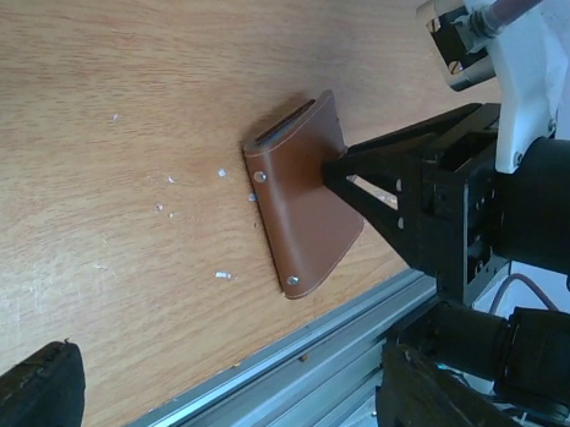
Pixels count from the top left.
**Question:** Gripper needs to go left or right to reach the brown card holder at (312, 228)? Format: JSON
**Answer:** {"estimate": "right"}

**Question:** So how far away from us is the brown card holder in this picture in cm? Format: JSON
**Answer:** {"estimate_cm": 28.8}

